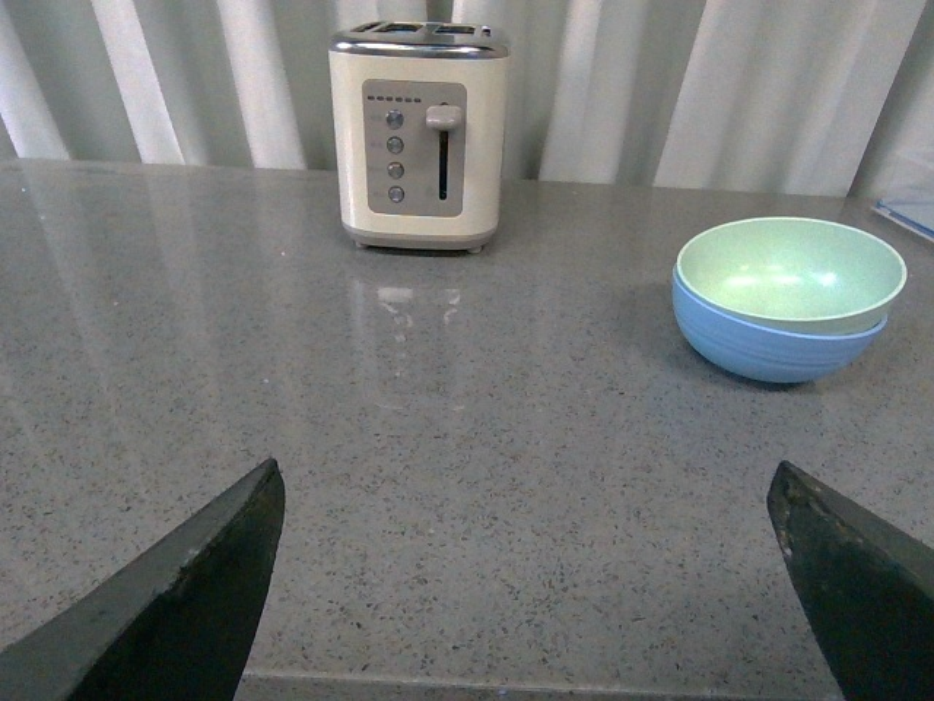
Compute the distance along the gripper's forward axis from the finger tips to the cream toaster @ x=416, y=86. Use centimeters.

42.5cm

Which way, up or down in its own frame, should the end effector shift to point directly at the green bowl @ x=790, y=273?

down

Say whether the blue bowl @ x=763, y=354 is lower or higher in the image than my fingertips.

higher

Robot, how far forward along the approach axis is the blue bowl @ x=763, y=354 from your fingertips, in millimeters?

226mm

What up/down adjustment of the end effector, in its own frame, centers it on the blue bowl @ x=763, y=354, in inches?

down by 4.0in

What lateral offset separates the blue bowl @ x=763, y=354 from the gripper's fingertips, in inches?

right by 6.7in

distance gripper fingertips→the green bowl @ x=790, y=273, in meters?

0.411m

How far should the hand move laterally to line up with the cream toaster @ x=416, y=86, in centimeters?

left by 4.7cm

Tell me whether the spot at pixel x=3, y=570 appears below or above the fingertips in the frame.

below

